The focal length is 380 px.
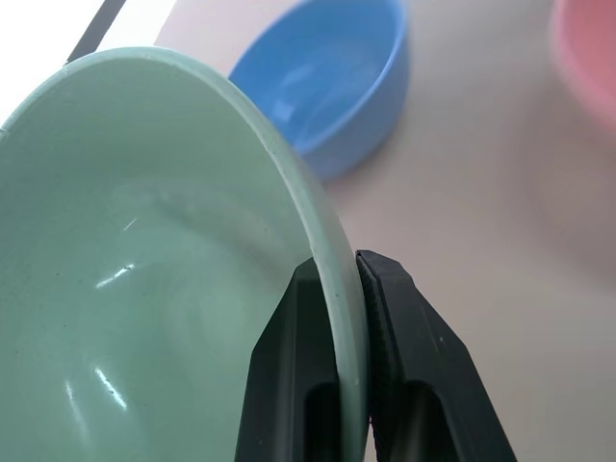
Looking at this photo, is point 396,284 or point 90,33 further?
point 90,33

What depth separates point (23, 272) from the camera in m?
0.13

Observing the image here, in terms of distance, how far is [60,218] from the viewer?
0.13 m

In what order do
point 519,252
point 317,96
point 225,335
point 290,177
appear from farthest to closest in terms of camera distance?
point 317,96 > point 519,252 > point 225,335 > point 290,177

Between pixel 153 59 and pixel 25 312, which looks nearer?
pixel 153 59

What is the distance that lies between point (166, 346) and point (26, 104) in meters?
0.09

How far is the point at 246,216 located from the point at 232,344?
0.04 meters

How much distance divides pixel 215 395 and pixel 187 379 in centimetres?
1.3

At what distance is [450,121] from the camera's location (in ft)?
0.69

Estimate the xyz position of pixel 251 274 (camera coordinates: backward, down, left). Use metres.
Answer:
(-0.123, 0.014, 0.018)

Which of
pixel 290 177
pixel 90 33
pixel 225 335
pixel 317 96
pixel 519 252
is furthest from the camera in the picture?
pixel 90 33

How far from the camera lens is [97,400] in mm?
139

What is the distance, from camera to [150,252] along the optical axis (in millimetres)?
138

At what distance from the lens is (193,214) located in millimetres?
127

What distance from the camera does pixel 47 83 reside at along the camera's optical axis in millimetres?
90

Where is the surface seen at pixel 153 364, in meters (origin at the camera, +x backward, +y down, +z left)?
(-0.138, 0.048, 0.056)

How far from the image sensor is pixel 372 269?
3.00 inches

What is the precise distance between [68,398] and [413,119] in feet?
0.71

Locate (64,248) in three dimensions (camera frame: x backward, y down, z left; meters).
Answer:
(-0.136, 0.006, 0.088)

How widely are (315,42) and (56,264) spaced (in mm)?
218

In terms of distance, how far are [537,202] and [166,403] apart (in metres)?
0.17

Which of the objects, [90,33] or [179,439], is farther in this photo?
[90,33]

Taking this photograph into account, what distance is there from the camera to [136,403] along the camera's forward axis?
137 mm
